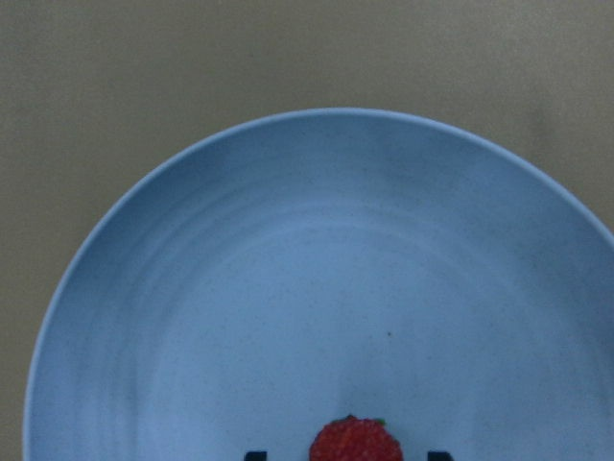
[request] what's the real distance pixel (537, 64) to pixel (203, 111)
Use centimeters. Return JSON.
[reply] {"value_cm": 13.8}
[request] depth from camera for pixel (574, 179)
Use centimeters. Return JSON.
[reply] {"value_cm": 16.8}
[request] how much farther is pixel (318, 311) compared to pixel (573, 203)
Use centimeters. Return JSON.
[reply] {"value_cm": 2.4}
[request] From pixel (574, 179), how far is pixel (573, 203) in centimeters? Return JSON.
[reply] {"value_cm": 2.3}
